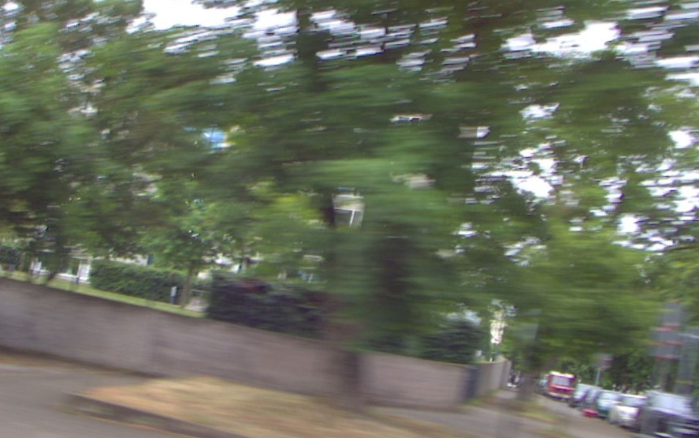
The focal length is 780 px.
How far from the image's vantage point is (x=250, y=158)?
1070 centimetres

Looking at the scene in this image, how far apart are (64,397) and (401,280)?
473 cm

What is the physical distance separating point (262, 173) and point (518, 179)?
3289 mm

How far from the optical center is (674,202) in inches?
1022

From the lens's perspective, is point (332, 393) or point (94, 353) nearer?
point (332, 393)

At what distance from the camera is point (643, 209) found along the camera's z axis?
2640 centimetres

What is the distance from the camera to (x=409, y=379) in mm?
15315

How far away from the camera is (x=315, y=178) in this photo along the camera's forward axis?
11540mm

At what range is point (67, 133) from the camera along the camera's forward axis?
1327 cm

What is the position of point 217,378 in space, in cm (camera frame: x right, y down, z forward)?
(-232, 271, 1351)

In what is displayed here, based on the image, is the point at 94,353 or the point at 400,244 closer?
the point at 400,244

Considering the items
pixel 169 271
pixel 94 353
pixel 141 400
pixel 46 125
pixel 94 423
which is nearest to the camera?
pixel 94 423

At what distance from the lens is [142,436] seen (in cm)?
808

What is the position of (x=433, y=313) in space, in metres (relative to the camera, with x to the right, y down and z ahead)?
(0.95, 1.06, 9.19)

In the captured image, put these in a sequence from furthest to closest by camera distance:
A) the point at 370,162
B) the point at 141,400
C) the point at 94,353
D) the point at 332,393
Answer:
1. the point at 94,353
2. the point at 332,393
3. the point at 141,400
4. the point at 370,162

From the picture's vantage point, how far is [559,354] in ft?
74.8

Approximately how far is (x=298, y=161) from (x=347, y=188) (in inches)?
122

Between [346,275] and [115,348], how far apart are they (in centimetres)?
675

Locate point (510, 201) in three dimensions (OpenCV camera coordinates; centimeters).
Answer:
(211, -19, 1108)

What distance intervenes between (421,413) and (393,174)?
8154 mm

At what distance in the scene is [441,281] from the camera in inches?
375

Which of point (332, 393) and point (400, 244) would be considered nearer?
point (400, 244)

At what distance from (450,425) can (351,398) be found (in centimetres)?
331
